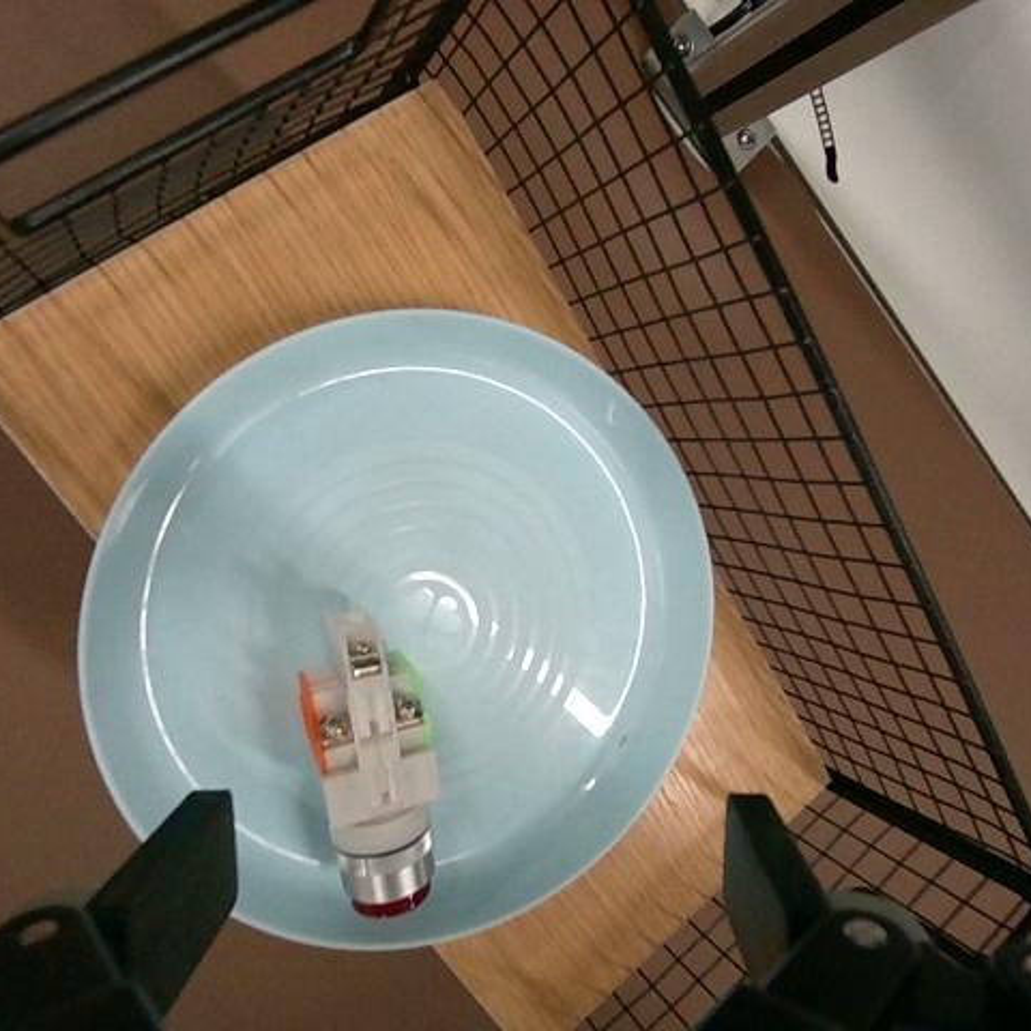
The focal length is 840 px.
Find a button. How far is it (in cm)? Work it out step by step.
Position in the image: (372, 742)
Opposite edges: (340, 613), (410, 910)
Apparent size = √((410 - 340)² + (910 - 613)²) = 305 px
Physical size ≈ 8.4 cm
Depth = focal length × physical size / apparent size = 840 × 8.4 / 305 = 23.1 cm
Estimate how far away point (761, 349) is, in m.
0.20
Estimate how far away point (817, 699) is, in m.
0.31
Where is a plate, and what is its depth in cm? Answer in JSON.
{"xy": [484, 495], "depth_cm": 25.3}
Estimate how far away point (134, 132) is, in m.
0.36
